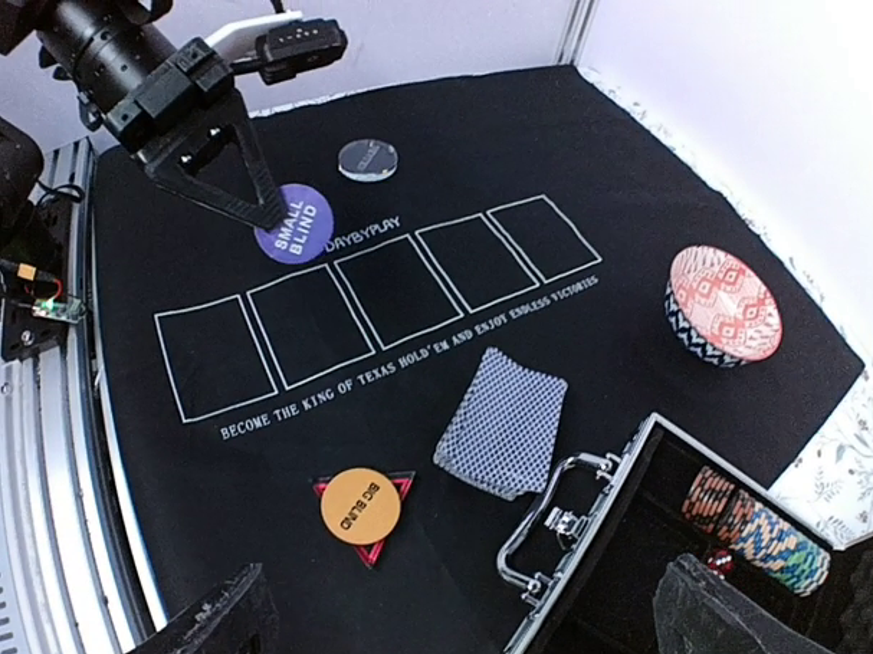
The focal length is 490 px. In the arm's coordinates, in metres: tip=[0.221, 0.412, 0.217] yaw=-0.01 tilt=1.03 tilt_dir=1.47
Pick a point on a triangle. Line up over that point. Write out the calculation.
Triangle: at (368, 554)
Going straight down, the gripper lands at: (417, 616)
Error right in the image ≈ -0.030 m
Error up in the image ≈ 0.039 m
Image right, in the arm's axes = (cos(yaw), sin(yaw)) = (cos(-0.01), sin(-0.01)) = (1.000, -0.010)
Image up, in the arm's axes = (-sin(yaw), cos(yaw)) = (0.010, 1.000)
Move = error right × image right + error up × image up = -0.030 × (1.000, -0.010) + 0.039 × (0.010, 1.000) = (-0.030, 0.039) m
New position = tip + move = (0.221, 0.412) + (-0.030, 0.039) = (0.191, 0.451) m
Length of the move = √((-0.030)² + 0.039²) = 0.049 m
Lined up to begin with (within 0.02 m)? 0.049 ≥ 0.02, so no
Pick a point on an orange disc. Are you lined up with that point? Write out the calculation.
Orange disc: at (360, 503)
Going straight down, the gripper lands at: (417, 616)
Error right in the image ≈ -0.036 m
Error up in the image ≈ 0.068 m
Image right, in the arm's axes = (cos(yaw), sin(yaw)) = (cos(-0.01), sin(-0.01)) = (1.000, -0.010)
Image up, in the arm's axes = (-sin(yaw), cos(yaw)) = (0.010, 1.000)
Move = error right × image right + error up × image up = -0.036 × (1.000, -0.010) + 0.068 × (0.010, 1.000) = (-0.035, 0.068) m
New position = tip + move = (0.221, 0.412) + (-0.035, 0.068) = (0.186, 0.480) m
Length of the move = √((-0.035)² + 0.068²) = 0.076 m
Lined up (within 0.02 m)? 0.076 ≥ 0.02, so no
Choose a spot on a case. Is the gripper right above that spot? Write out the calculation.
Case: at (587, 636)
Going straight down, the gripper lands at: (417, 616)
Error right in the image ≈ 0.101 m
Error up in the image ≈ -0.017 m
Image right, in the arm's axes = (cos(yaw), sin(yaw)) = (cos(-0.01), sin(-0.01)) = (1.000, -0.010)
Image up, in the arm's axes = (-sin(yaw), cos(yaw)) = (0.010, 1.000)
Move = error right × image right + error up × image up = 0.101 × (1.000, -0.010) + (-0.017) × (0.010, 1.000) = (0.101, -0.018) m
New position = tip + move = (0.221, 0.412) + (0.101, -0.018) = (0.322, 0.394) m
Length of the move = √(0.101² + (-0.018)²) = 0.103 m
Lined up (within 0.02 m)? 0.103 ≥ 0.02, so no
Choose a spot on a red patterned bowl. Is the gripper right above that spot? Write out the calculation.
Red patterned bowl: at (721, 309)
Going straight down, the gripper lands at: (417, 616)
Error right in the image ≈ 0.277 m
Error up in the image ≈ 0.243 m
Image right, in the arm's axes = (cos(yaw), sin(yaw)) = (cos(-0.01), sin(-0.01)) = (1.000, -0.010)
Image up, in the arm's axes = (-sin(yaw), cos(yaw)) = (0.010, 1.000)
Move = error right × image right + error up × image up = 0.277 × (1.000, -0.010) + 0.243 × (0.010, 1.000) = (0.279, 0.240) m
New position = tip + move = (0.221, 0.412) + (0.279, 0.240) = (0.500, 0.652) m
Length of the move = √(0.279² + 0.240²) = 0.368 m
Lined up (within 0.02 m)? 0.368 ≥ 0.02, so no
